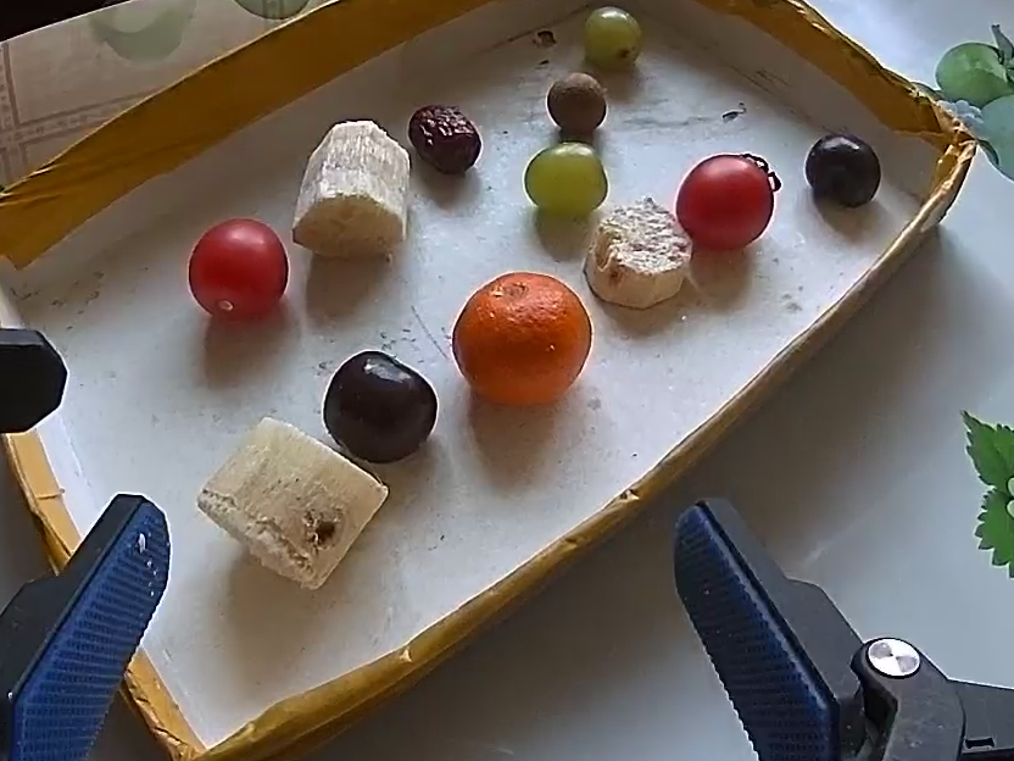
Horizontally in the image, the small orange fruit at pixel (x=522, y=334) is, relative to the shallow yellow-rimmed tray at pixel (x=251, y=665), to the right.
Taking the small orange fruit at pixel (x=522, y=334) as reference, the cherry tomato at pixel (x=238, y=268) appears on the left side in the photo.
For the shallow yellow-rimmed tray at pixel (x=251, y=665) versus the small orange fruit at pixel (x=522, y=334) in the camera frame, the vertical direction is down.
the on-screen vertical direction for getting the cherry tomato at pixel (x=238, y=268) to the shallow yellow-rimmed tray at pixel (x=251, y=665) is down
